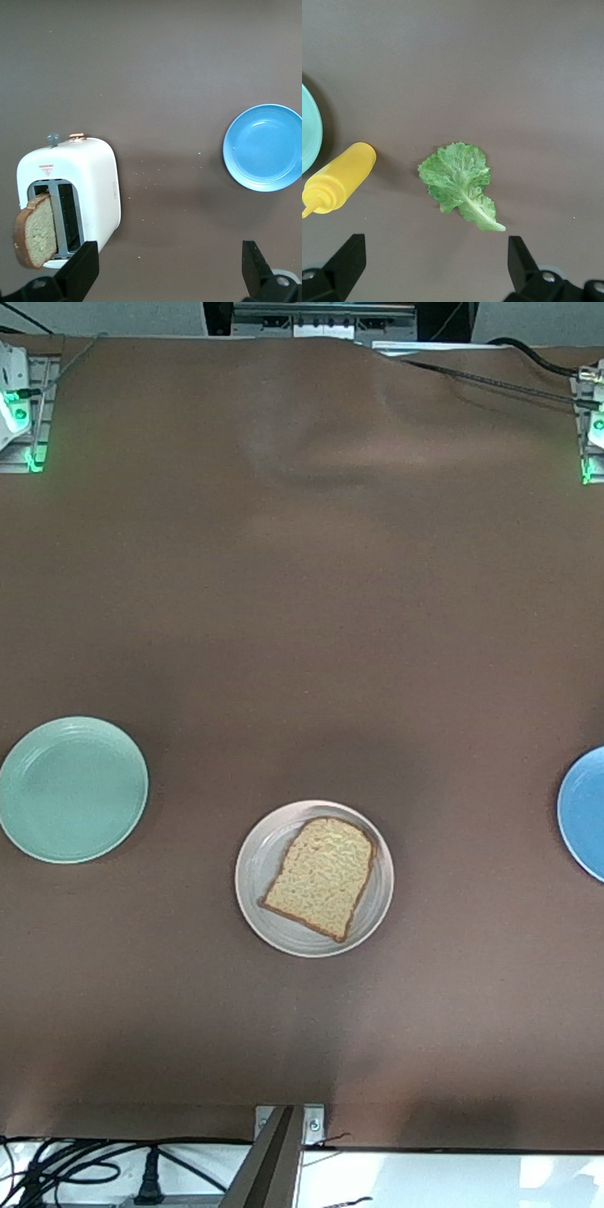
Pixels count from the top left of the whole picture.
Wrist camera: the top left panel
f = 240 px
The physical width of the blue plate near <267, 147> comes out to 20 cm.
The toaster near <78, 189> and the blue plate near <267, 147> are 41 cm apart.
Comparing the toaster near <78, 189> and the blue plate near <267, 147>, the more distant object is the blue plate.
